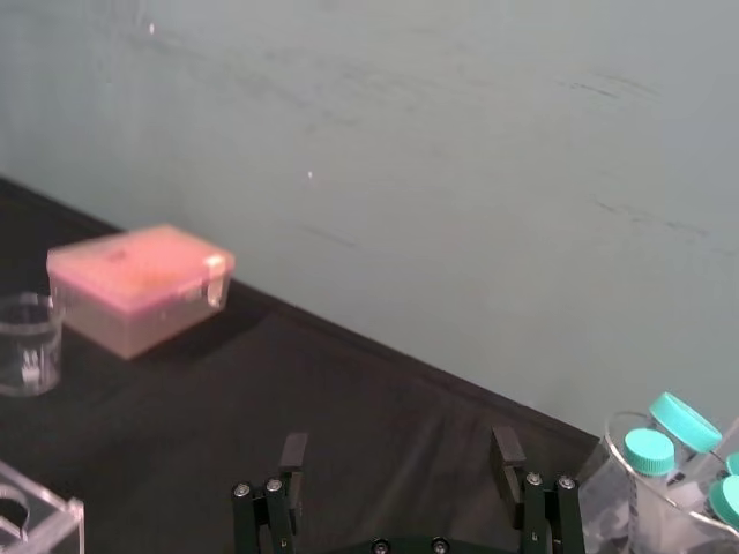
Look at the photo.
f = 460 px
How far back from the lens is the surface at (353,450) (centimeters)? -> 31.7
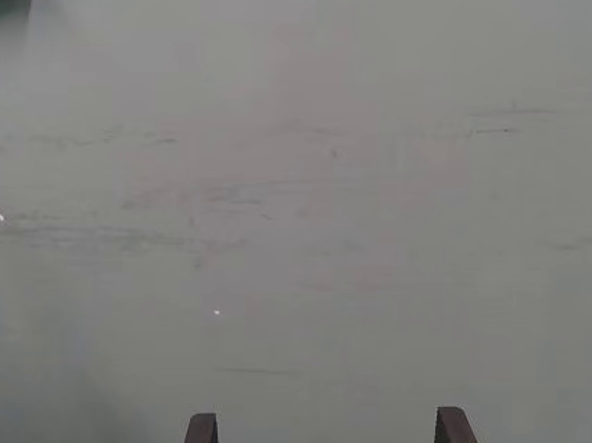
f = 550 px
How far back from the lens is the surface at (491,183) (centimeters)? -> 57.8
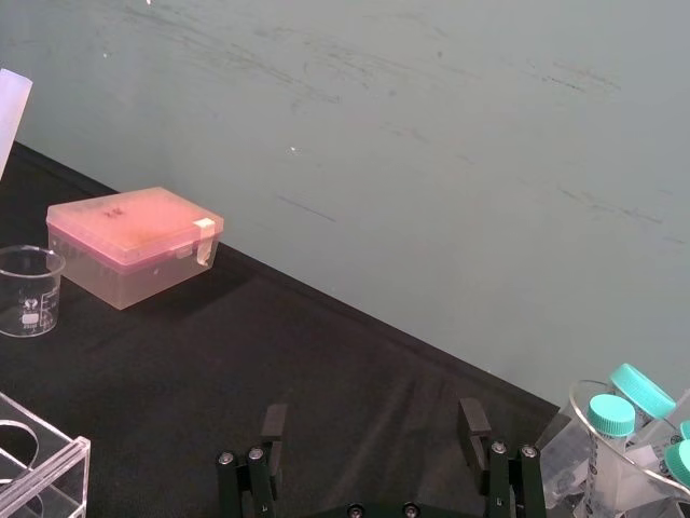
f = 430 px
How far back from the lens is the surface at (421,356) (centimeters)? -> 40.9
